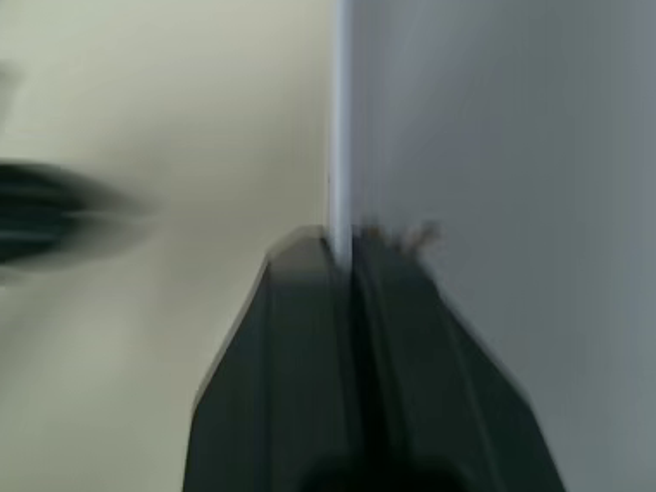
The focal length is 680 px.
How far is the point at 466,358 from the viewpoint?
0.231ft

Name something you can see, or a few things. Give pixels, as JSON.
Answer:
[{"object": "lid", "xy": [592, 130]}]

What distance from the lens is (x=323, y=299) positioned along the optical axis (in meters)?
0.075

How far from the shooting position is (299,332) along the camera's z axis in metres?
0.071

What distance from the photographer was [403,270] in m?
0.079

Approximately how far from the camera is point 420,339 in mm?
71

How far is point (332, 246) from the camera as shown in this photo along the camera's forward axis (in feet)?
0.278

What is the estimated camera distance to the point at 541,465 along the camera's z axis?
2.55 inches

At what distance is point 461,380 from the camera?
6.8 cm
